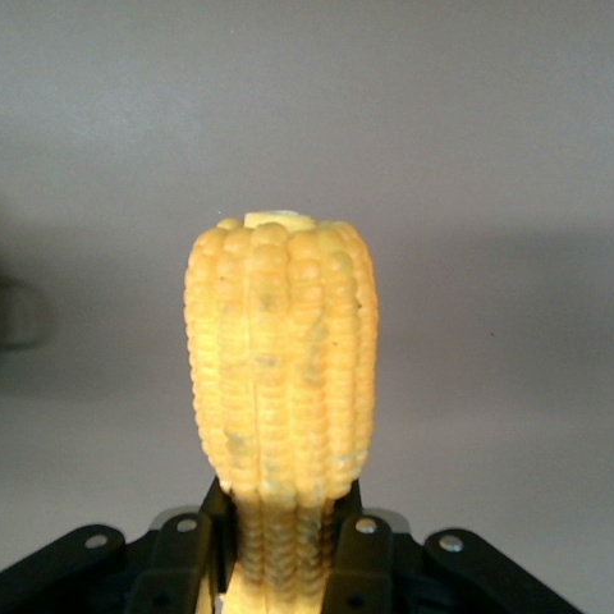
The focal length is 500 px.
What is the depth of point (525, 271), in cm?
44.5
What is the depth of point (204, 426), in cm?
12.6
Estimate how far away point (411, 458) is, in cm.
50.6
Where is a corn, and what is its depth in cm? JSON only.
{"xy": [279, 284], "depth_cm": 10.9}
